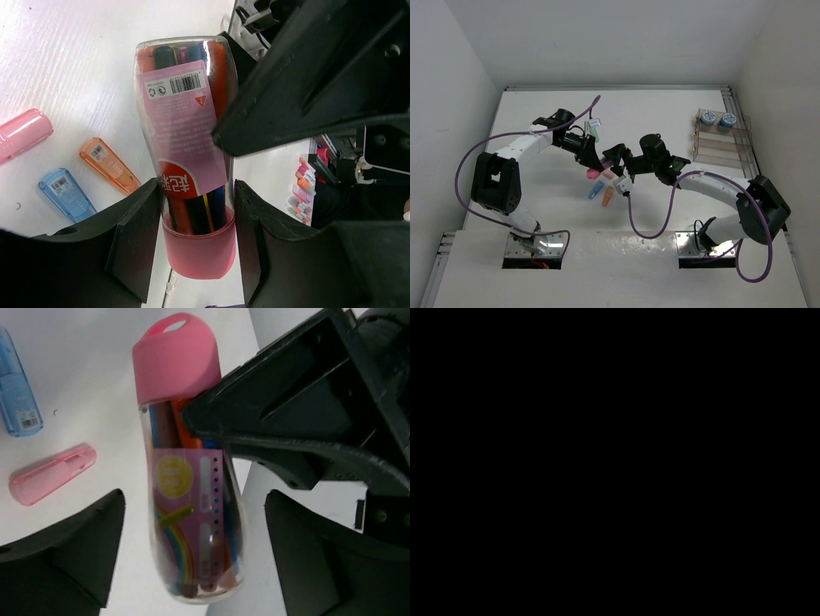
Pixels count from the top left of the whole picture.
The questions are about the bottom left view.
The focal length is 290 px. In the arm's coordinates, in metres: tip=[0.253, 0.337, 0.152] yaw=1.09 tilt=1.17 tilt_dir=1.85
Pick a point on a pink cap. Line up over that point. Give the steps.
Pink cap: at (176, 348)
Going straight down, the gripper lands at: (194, 498)
Gap right in the picture: about -0.014 m
Gap up in the picture: about 0.070 m
Picture right, in the arm's axes = (cos(yaw), sin(yaw)) = (cos(1.09), sin(1.09)) = (0.462, 0.887)
Picture up, in the arm's axes = (-sin(yaw), cos(yaw)) = (-0.887, 0.462)
Move = gap right * picture right + gap up * picture up = -0.014 * (0.462, 0.887) + 0.070 * (-0.887, 0.462) = (-0.069, 0.020) m
Target = tip + move = (0.253, 0.337) + (-0.069, 0.020) = (0.184, 0.357) m
Distance to move = sqrt((-0.069)^2 + 0.020^2) = 0.072 m
Already lined up (within 0.02 m)? 0.072 >= 0.02, so no
